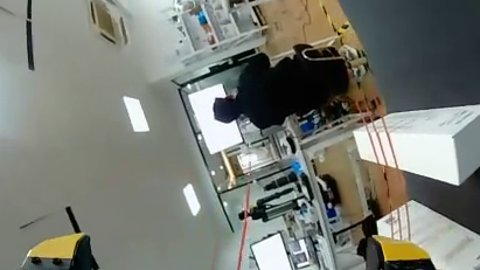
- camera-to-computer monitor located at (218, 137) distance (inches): 92.0
